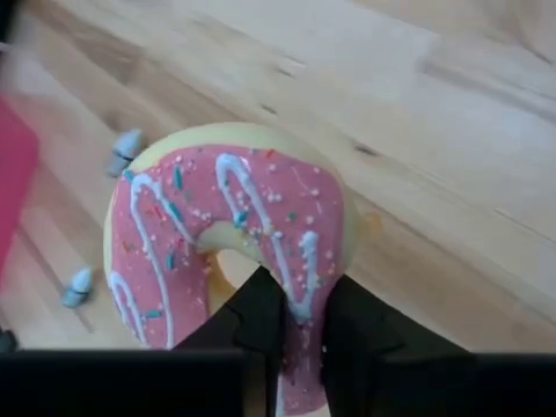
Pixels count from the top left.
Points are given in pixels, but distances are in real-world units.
The direct distance between the spot at (300, 395) and the spot at (521, 187) works out to 6 inches.
The spot at (261, 359) lies at roughly 2 inches from the camera.
From the viewpoint of this photo, the spot at (92, 294) is 15 inches away.
Looking through the camera, the spot at (173, 68) is about 13 inches away.
The actual distance between the spot at (380, 282) and the spot at (261, 359) is close to 7 inches.
The camera sees the spot at (380, 282) at a depth of 9 inches.
When the spot at (521, 187) and the spot at (276, 121) are compared by camera distance, the farther is the spot at (276, 121).
From the lens, the spot at (300, 395) is about 4 inches away.
